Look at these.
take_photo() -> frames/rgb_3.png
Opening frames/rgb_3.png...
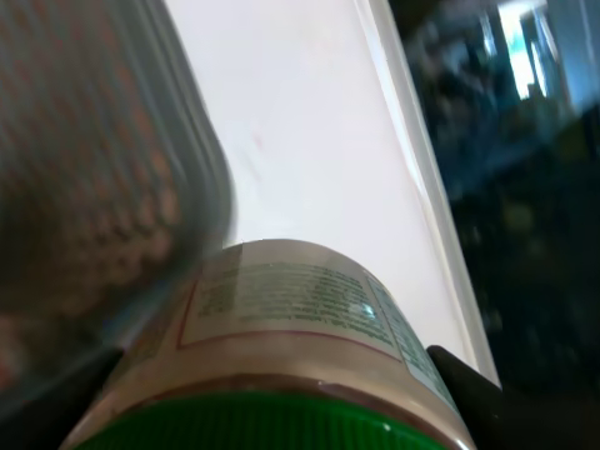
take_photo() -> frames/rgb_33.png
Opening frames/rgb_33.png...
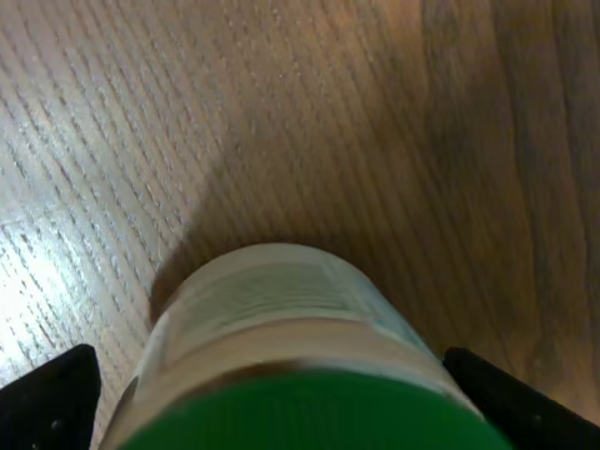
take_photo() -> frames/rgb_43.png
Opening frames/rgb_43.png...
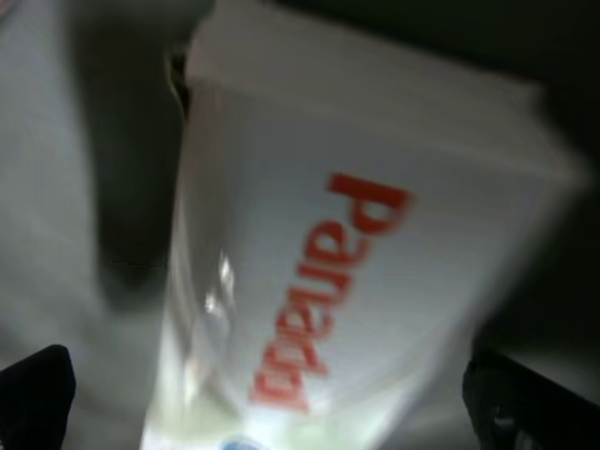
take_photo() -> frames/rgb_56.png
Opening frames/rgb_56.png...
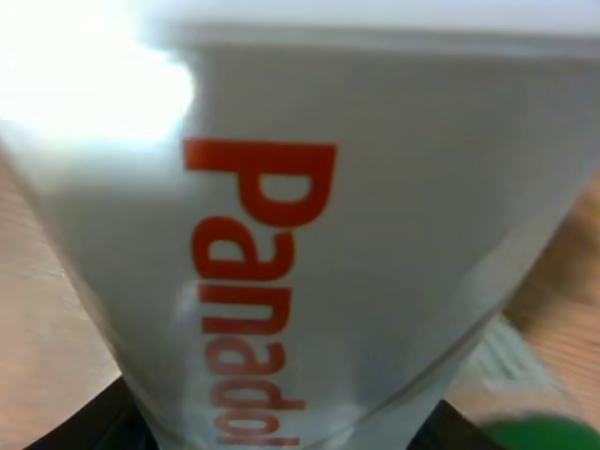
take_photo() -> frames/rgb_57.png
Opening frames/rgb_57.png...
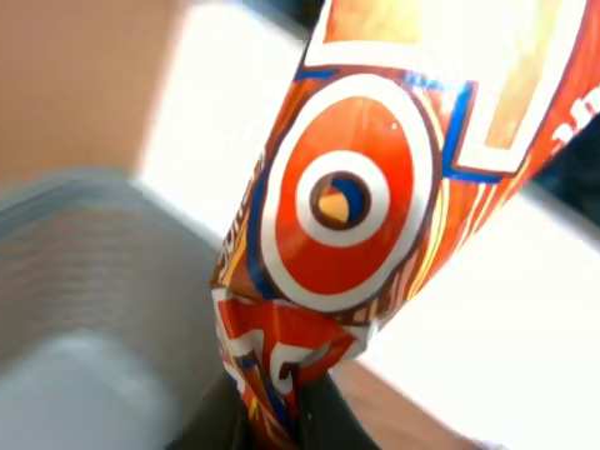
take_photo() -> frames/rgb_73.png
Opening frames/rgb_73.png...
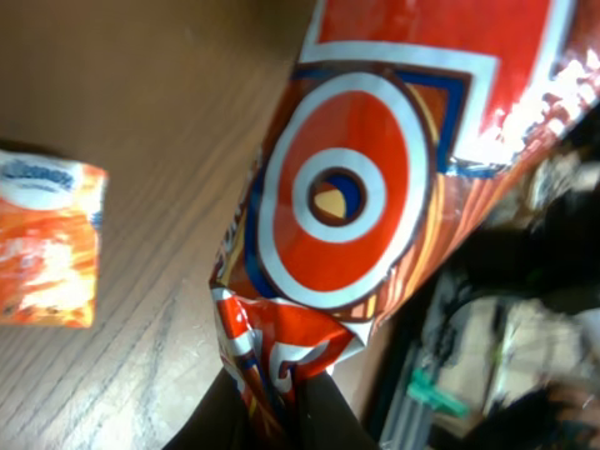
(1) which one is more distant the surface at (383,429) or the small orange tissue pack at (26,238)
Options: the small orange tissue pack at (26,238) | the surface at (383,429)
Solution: the surface at (383,429)
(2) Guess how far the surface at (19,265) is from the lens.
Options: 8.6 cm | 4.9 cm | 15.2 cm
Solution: 15.2 cm
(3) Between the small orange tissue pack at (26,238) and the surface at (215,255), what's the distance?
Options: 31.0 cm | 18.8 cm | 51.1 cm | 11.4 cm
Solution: 11.4 cm
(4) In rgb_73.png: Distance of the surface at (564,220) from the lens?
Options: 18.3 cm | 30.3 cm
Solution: 30.3 cm
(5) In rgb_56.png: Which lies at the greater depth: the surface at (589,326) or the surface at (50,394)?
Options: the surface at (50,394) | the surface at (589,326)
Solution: the surface at (589,326)
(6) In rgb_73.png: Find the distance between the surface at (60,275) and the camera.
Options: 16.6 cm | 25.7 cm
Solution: 16.6 cm
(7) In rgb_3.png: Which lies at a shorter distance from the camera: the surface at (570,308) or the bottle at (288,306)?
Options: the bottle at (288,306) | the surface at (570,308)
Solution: the bottle at (288,306)
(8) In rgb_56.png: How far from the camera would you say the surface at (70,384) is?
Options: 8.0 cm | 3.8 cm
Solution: 8.0 cm
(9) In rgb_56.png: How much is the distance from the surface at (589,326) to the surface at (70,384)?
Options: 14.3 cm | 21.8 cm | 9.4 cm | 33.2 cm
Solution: 21.8 cm
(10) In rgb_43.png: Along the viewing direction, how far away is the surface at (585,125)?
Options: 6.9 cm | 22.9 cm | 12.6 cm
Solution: 6.9 cm
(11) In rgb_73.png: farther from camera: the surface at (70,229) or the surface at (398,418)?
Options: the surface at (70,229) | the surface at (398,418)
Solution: the surface at (398,418)
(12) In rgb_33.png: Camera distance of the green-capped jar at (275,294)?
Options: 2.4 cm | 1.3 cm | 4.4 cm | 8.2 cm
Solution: 8.2 cm
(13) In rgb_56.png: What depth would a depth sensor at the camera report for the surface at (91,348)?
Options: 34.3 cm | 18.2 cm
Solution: 18.2 cm
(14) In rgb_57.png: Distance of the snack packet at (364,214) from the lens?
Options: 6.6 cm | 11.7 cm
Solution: 6.6 cm
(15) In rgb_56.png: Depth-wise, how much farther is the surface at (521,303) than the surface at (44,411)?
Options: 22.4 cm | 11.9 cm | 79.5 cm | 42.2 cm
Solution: 11.9 cm
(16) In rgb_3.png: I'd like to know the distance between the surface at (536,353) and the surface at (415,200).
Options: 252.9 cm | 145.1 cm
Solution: 252.9 cm
